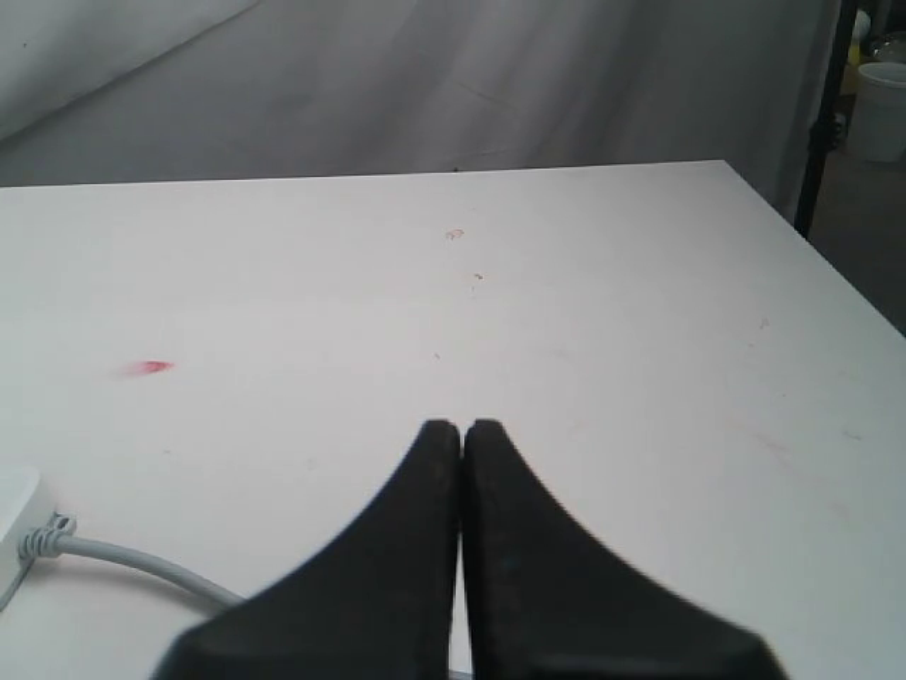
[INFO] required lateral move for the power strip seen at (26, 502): Left.
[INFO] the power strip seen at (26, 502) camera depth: 0.301 m.
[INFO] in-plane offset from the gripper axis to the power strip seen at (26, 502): Left: 0.182 m, down: 0.108 m.
